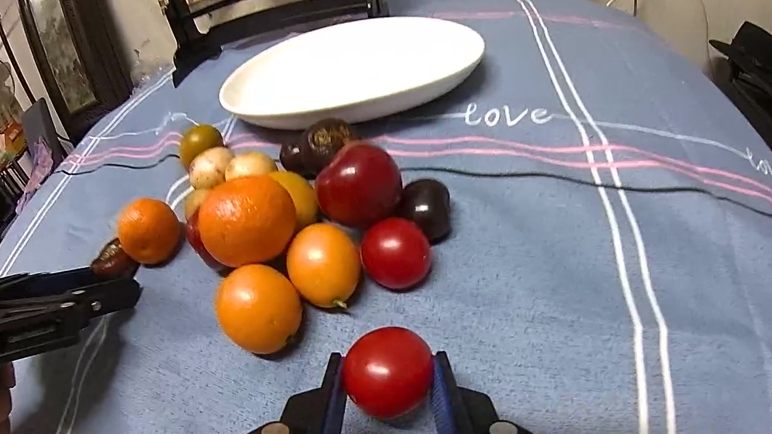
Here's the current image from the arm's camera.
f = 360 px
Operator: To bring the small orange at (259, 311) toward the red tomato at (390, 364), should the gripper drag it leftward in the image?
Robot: No
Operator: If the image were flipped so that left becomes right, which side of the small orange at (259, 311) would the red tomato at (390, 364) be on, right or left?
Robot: Left
